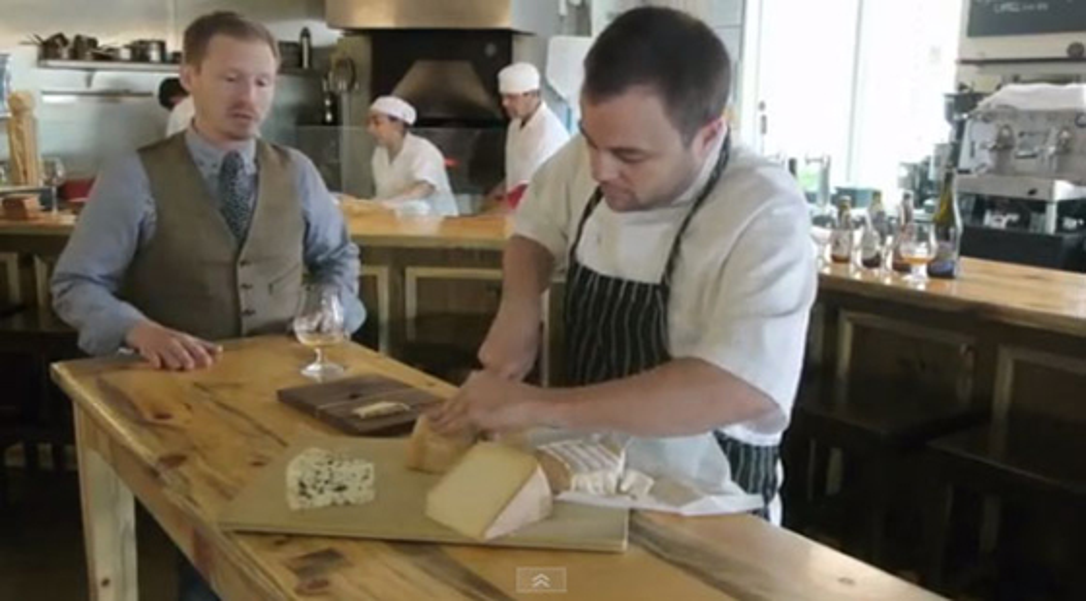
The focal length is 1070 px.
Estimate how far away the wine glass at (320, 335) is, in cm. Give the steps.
Edge pixels: (315, 284), (322, 380)
Real size ~ 17.4 cm
Apparent size = sqrt((322 - 315)**2 + (380 - 284)**2) = 96 px
Depth = focal length * real size / apparent size = 1070 * 17.4 / 96 = 193.9 cm
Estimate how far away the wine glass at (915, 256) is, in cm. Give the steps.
Edge pixels: (917, 221), (917, 283)
Real size ~ 16.6 cm
Apparent size = 283 - 221 = 62 px
Depth = focal length * real size / apparent size = 1070 * 16.6 / 62 = 286.5 cm
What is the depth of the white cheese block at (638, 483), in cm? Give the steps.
Edge pixels: (620, 478), (650, 490)
Real size ~ 4.0 cm
Apparent size = sqrt((650 - 620)**2 + (490 - 478)**2) = 32 px
Depth = focal length * real size / apparent size = 1070 * 4.0 / 32 = 133.8 cm
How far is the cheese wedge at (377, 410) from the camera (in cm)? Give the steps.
Edge pixels: (352, 413), (408, 405)
Real size ~ 8.9 cm
Apparent size = sqrt((408 - 352)**2 + (413 - 405)**2) = 57 px
Depth = focal length * real size / apparent size = 1070 * 8.9 / 57 = 167.1 cm
